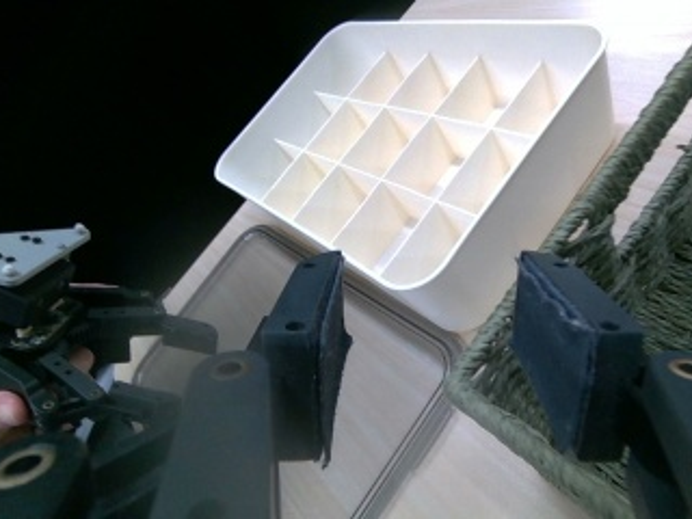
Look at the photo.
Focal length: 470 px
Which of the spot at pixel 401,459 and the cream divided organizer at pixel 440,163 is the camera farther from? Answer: cream divided organizer at pixel 440,163
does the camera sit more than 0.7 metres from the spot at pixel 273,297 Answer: no
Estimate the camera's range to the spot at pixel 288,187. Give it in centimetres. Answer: 42.3
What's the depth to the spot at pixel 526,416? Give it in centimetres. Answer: 19.1
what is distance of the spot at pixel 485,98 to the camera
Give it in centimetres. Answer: 37.0
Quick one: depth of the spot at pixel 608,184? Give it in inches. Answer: 6.2
